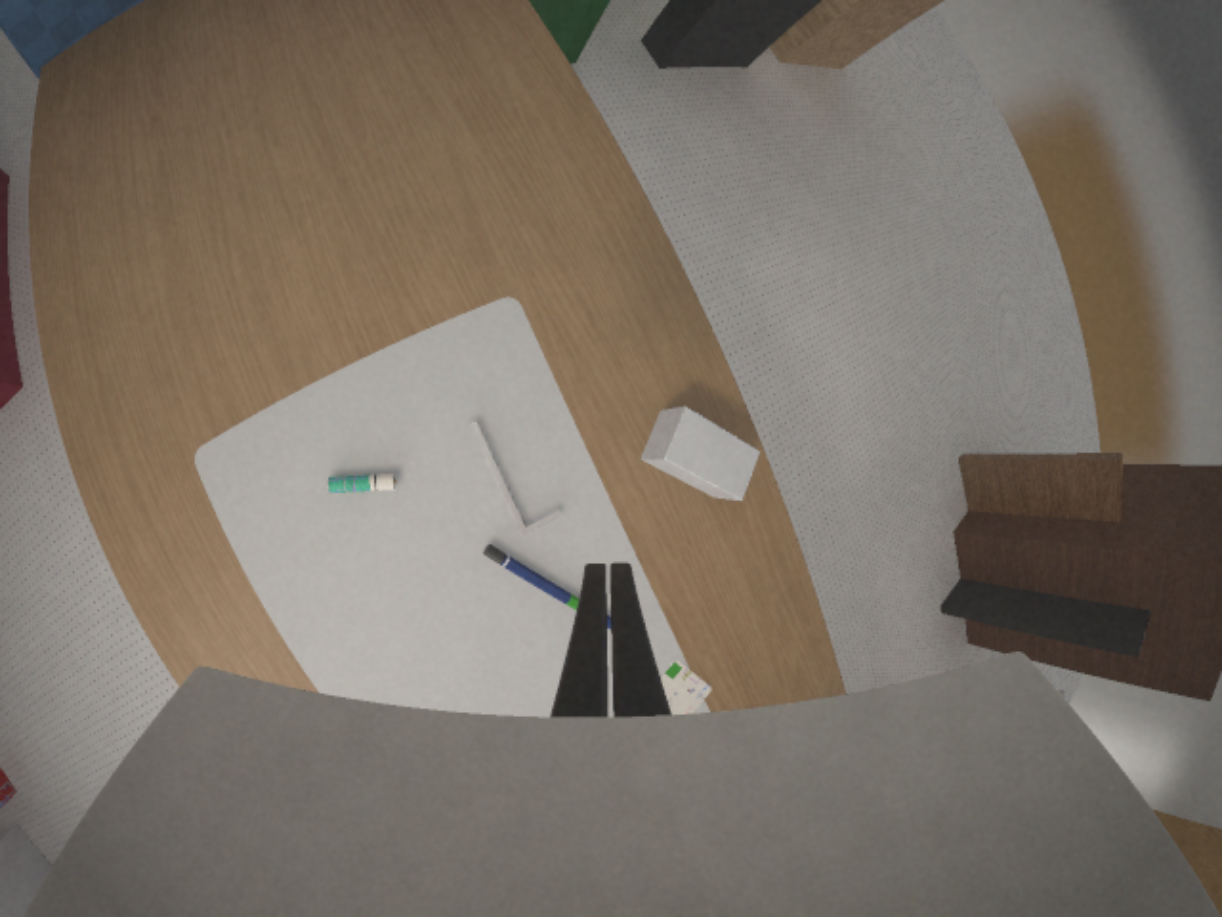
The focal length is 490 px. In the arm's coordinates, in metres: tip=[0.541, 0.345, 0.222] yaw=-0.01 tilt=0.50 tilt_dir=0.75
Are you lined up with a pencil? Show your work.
Pencil: pixel (533, 577)
Spot straight below the gripper: (494, 503)
Gap right in the picture ≈ 0.024 m
Gap up in the picture ≈ -0.053 m
Picture right, in the arm's axes = (cos(yaw), sin(yaw)) = (cos(-0.01), sin(-0.01)) = (1.000, -0.010)
Picture up, in the arm's axes = (-sin(yaw), cos(yaw)) = (0.010, 1.000)
Move = gap right * picture right + gap up * picture up = 0.024 * (1.000, -0.010) + (-0.053) * (0.010, 1.000) = (0.023, -0.053) m
New position = tip + move = (0.541, 0.345) + (0.023, -0.053) = (0.564, 0.292) m
Length of the move = sqrt(0.023^2 + (-0.053)^2) = 0.058 m
Lined up (within 0.02 m)? 0.058 >= 0.02, so no
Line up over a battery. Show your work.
Battery: pixel (361, 484)
Spot straight below the gripper: (494, 503)
Gap right in the picture ≈ -0.089 m
Gap up in the picture ≈ 0.015 m
Picture right, in the arm's axes = (cos(yaw), sin(yaw)) = (cos(-0.01), sin(-0.01)) = (1.000, -0.010)
Picture up, in the arm's axes = (-sin(yaw), cos(yaw)) = (0.010, 1.000)
Move = gap right * picture right + gap up * picture up = -0.089 * (1.000, -0.010) + 0.015 * (0.010, 1.000) = (-0.089, 0.016) m
New position = tip + move = (0.541, 0.345) + (-0.089, 0.016) = (0.452, 0.361) m
Length of the move = sqrt((-0.089)^2 + 0.016^2) = 0.090 m
Already lined up (within 0.02 m)? 0.090 >= 0.02, so no
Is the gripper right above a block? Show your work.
Block: pixel (701, 453)
Spot straight below the gripper: (494, 503)
Gap right in the picture ≈ 0.139 m
Gap up in the picture ≈ 0.031 m
Picture right, in the arm's axes = (cos(yaw), sin(yaw)) = (cos(-0.01), sin(-0.01)) = (1.000, -0.010)
Picture up, in the arm's axes = (-sin(yaw), cos(yaw)) = (0.010, 1.000)
Move = gap right * picture right + gap up * picture up = 0.139 * (1.000, -0.010) + 0.031 * (0.010, 1.000) = (0.139, 0.030) m
New position = tip + move = (0.541, 0.345) + (0.139, 0.030) = (0.680, 0.375) m
Length of the move = sqrt(0.139^2 + 0.030^2) = 0.142 m
Lined up (within 0.02 m)? 0.142 >= 0.02, so no
